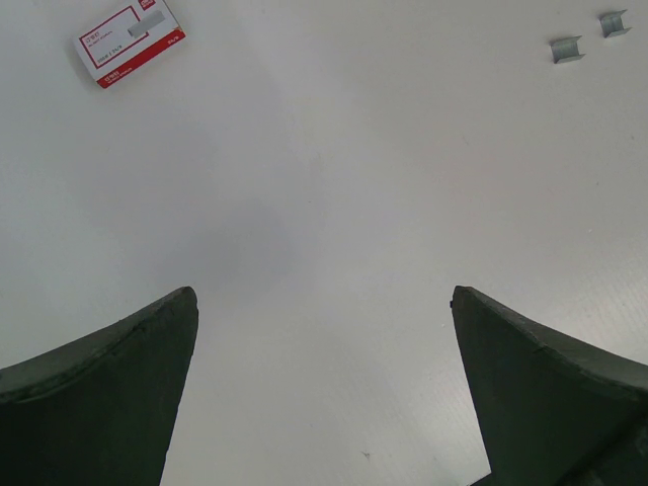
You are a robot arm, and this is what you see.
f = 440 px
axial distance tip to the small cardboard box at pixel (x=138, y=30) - 9 inches
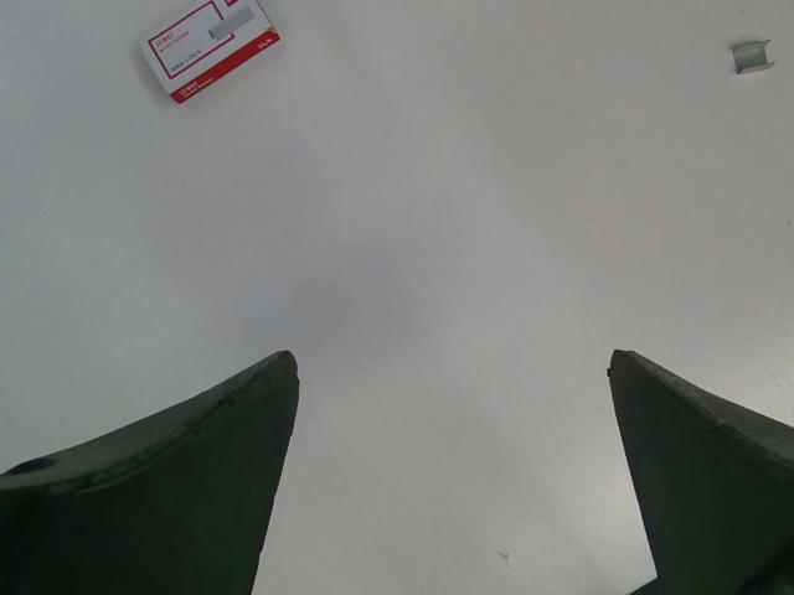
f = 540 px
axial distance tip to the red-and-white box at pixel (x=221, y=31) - 8 inches
